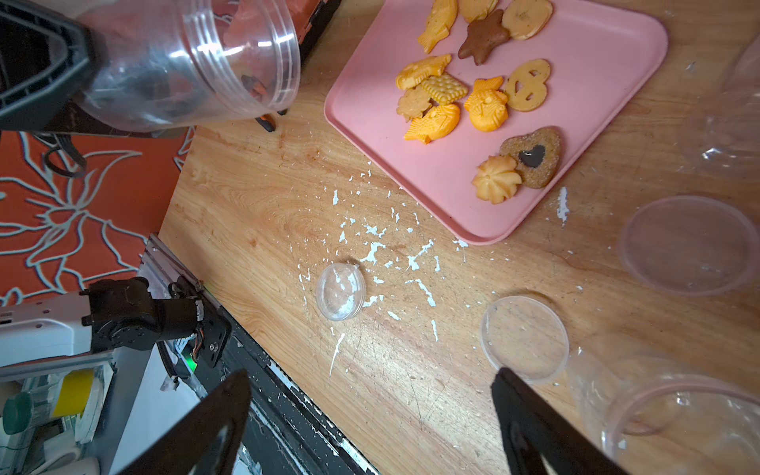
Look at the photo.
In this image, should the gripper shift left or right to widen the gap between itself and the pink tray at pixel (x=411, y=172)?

left

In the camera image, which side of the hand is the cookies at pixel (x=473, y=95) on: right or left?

right

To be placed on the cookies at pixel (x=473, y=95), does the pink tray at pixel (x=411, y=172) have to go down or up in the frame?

up

